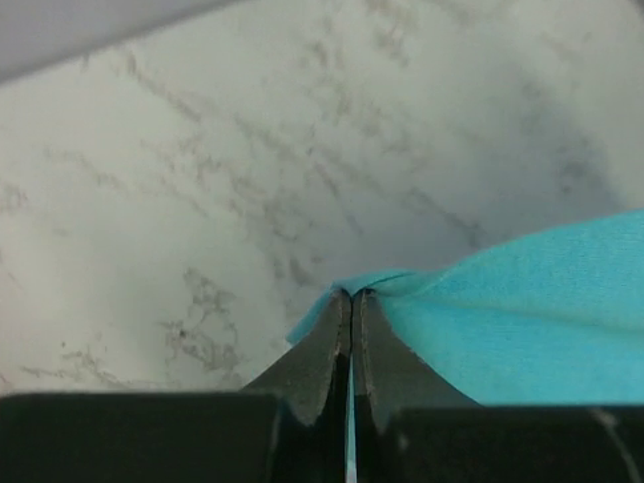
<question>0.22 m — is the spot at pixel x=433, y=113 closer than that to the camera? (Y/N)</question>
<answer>N.</answer>
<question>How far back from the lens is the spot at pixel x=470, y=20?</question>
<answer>Approximately 0.592 m.</answer>
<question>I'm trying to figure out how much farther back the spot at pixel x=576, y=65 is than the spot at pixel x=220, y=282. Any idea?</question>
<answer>Approximately 0.152 m.</answer>
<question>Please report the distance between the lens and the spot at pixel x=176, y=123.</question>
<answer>Approximately 0.486 m.</answer>
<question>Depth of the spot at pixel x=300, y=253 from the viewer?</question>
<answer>Approximately 0.480 m.</answer>
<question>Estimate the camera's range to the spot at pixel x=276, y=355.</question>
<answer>Approximately 0.453 m.</answer>
